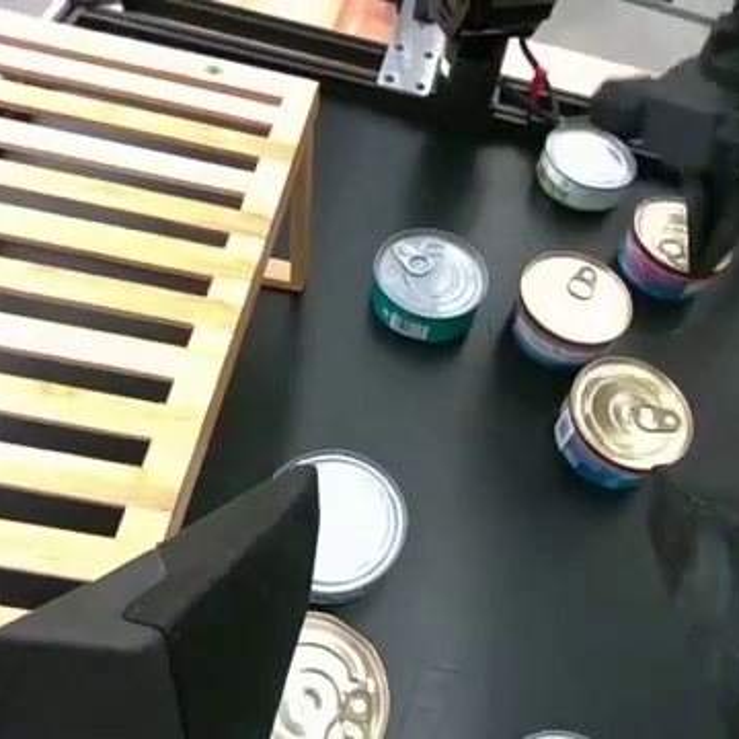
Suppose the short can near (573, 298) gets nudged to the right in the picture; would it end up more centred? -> No.
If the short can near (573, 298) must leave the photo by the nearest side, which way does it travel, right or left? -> Right.
